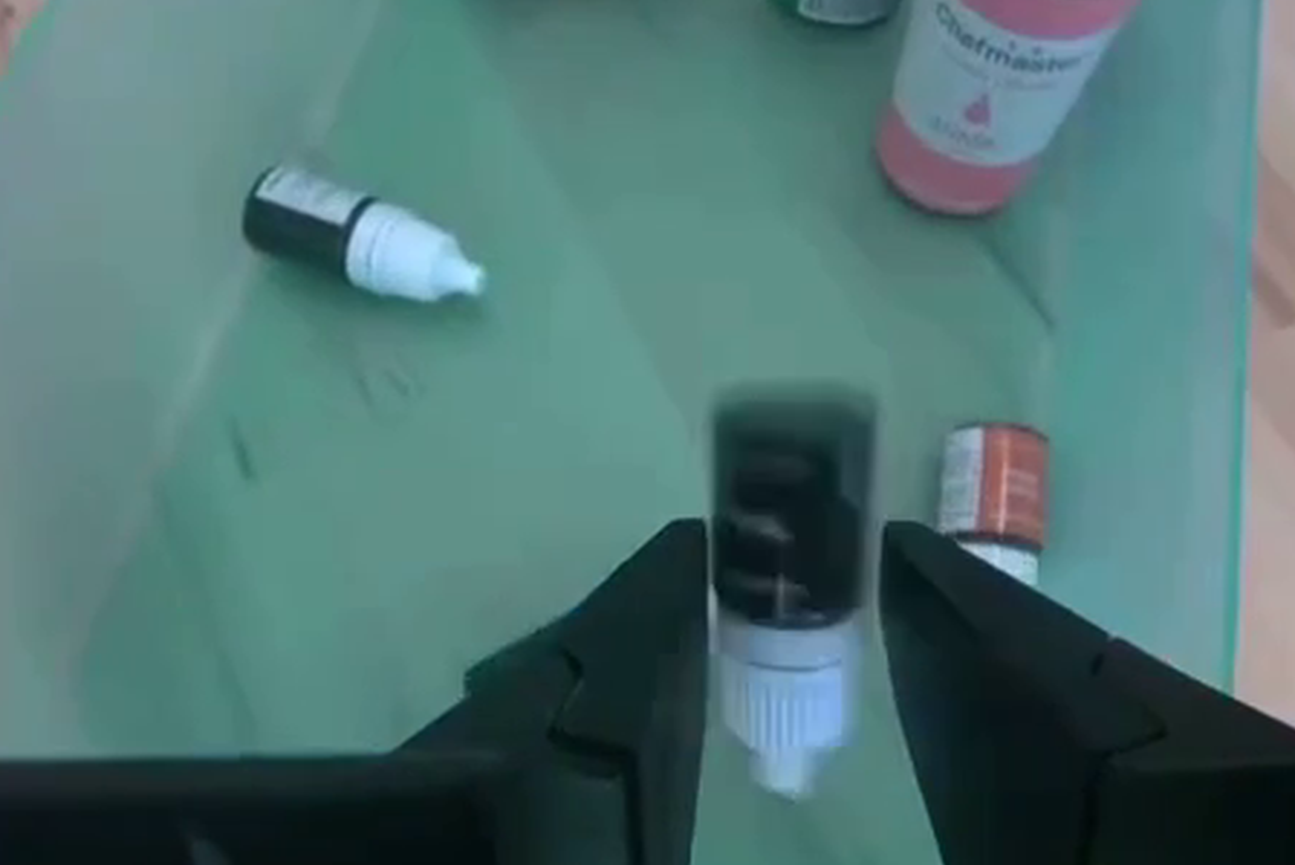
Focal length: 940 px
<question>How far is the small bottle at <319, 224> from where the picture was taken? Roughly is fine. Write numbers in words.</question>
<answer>Eighteen centimetres</answer>
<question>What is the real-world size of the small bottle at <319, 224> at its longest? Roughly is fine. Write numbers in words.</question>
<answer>Five centimetres</answer>
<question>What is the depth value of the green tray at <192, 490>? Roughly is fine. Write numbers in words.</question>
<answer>Eighteen centimetres</answer>
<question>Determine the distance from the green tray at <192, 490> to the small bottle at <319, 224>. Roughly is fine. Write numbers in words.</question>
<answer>Six centimetres</answer>
